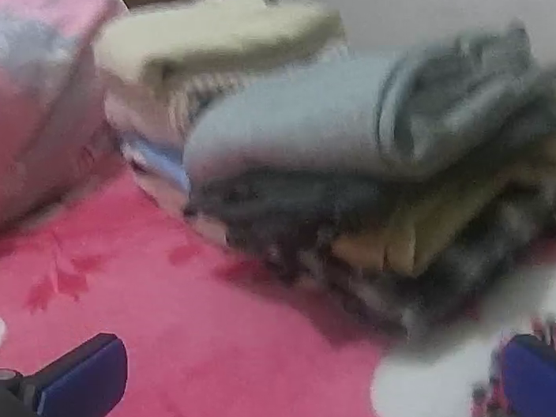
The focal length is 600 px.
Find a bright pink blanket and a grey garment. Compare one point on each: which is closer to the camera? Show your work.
Bright pink blanket: pixel (255, 395), depth ~ 38.7 cm
Grey garment: pixel (404, 114), depth ~ 34.2 cm
Compare the depths: 34.2 < 38.7
Closer to the camera: grey garment
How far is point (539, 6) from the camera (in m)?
1.231
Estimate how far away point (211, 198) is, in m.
0.470
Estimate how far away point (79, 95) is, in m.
0.825
